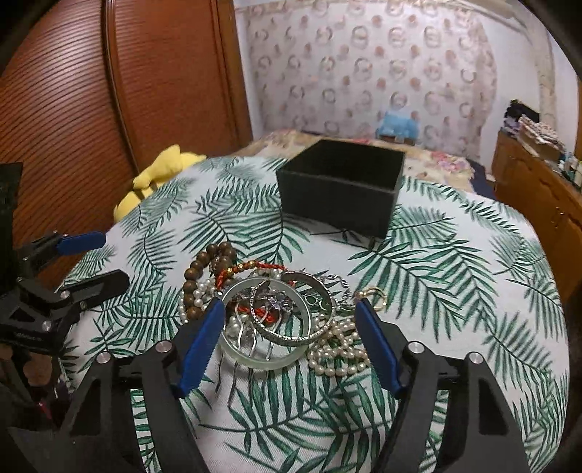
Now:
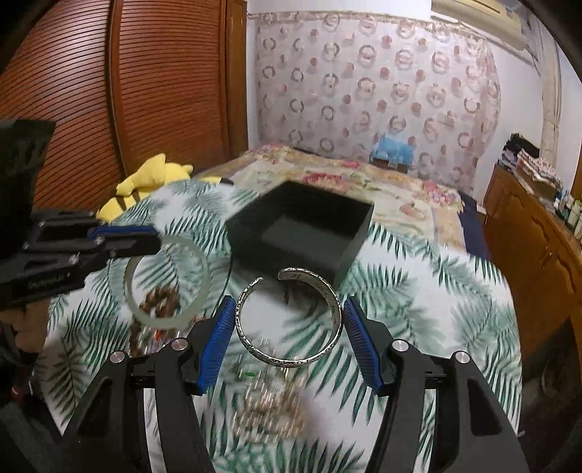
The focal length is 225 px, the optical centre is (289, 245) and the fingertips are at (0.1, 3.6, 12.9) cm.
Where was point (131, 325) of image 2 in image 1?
[182, 287]
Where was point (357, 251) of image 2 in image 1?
[396, 197]
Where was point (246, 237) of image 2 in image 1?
[301, 180]
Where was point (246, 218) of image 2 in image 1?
[292, 170]
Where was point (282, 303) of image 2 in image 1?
[342, 243]
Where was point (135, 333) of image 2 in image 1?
[189, 292]
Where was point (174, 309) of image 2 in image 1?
[232, 261]
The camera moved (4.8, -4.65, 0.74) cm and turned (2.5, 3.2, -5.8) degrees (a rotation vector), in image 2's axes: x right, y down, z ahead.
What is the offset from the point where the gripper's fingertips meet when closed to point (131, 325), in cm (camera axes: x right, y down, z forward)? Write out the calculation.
Match in image 1: (182, 287)
Lens distortion: too large to triangulate
Depth ≈ 17.3 cm
Right of the camera ≈ -15.9 cm
Down from the camera ≈ 8.1 cm
Offset = (right, down, depth) − fingertips = (-15.9, 8.1, 17.3) − (0.1, 3.6, 12.9) = (-16.0, 4.5, 4.4) cm
Between the fingers? no
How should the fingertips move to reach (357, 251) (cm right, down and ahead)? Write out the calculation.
Match in image 1: (396, 197)
Lens distortion: too large to triangulate
Depth ≈ 25.4 cm
Right of the camera ≈ 7.9 cm
Down from the camera ≈ 0.7 cm
Offset = (right, down, depth) − fingertips = (7.9, 0.7, 25.4) − (0.1, 3.6, 12.9) = (7.8, -2.9, 12.5) cm
Between the fingers? no
